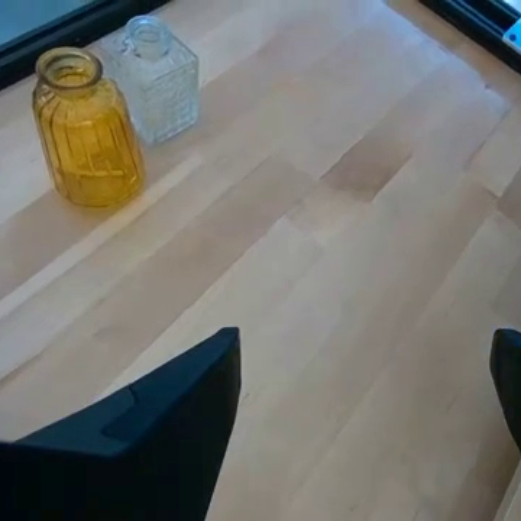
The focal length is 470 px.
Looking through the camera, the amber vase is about 28 cm away.
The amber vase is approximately 6 cm in width.
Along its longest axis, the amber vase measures 11 cm.
